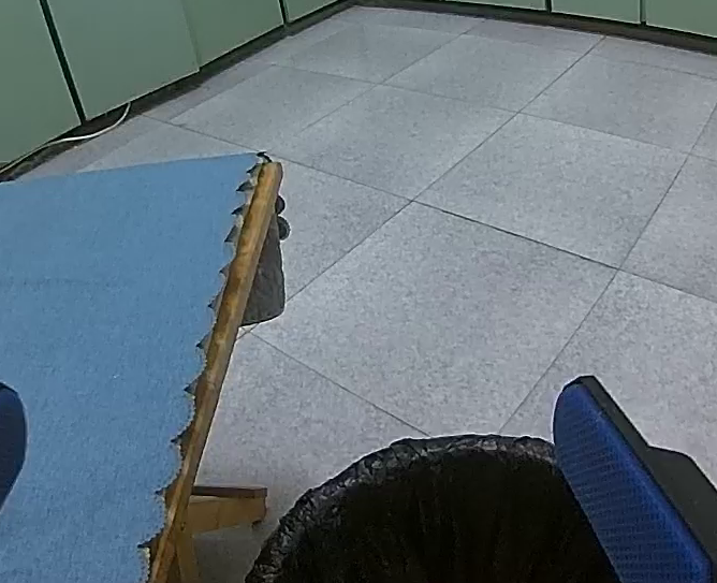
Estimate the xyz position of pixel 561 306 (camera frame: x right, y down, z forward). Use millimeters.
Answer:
(353, 33, 1114)

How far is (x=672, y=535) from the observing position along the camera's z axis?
83 mm

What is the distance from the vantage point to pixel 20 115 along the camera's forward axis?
172.8cm

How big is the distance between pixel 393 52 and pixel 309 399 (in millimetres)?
1503

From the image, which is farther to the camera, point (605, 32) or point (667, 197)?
point (605, 32)

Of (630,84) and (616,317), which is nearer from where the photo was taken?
(616,317)

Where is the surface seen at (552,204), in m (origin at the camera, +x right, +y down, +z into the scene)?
(0.410, -0.173, 1.344)

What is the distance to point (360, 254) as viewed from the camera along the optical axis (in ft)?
4.316

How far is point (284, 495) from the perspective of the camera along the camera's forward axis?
0.909 metres

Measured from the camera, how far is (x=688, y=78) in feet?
5.551

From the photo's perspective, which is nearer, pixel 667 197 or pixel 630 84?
pixel 667 197

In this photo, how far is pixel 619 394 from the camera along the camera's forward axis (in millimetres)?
949

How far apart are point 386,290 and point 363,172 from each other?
44.4 cm

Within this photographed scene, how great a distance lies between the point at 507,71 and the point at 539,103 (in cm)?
25.6

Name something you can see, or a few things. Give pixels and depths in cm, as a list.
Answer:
- table (32,323): 47.1 cm
- bin (290,538): 54.9 cm

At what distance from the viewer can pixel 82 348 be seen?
44.1cm

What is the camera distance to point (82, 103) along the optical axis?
186.9 cm

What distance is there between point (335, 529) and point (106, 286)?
292 millimetres
